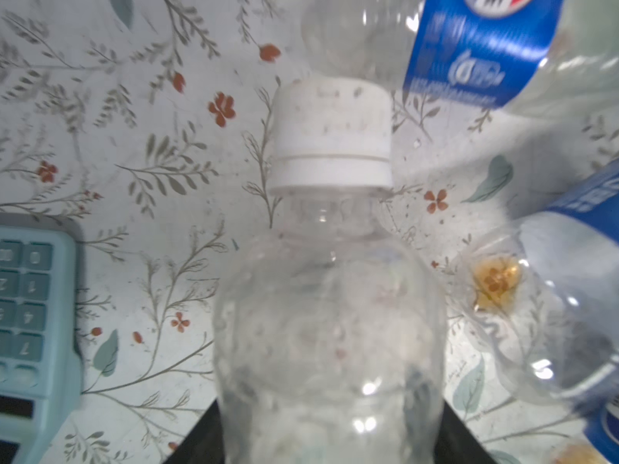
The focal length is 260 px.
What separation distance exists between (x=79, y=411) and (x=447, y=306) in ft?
0.831

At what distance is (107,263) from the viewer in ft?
0.585

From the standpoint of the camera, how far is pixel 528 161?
0.122 m

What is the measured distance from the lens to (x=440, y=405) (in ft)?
0.227

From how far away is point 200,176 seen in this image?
160mm

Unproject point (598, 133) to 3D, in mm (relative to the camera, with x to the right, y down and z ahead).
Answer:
(139, -44, 115)

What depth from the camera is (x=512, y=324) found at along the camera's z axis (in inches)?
3.38

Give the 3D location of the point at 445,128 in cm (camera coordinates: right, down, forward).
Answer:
(7.0, -5.0, 13.0)

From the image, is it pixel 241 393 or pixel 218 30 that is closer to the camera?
pixel 241 393

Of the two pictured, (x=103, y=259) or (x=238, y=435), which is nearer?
(x=238, y=435)

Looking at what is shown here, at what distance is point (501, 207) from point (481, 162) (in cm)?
2.4

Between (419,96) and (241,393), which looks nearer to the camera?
(241,393)

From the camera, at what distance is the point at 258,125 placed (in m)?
0.150

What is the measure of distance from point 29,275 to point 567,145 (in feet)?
1.005

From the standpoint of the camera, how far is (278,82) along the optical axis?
14.6 centimetres

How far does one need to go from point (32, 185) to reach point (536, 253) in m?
0.281

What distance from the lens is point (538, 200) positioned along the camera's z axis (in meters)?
0.123
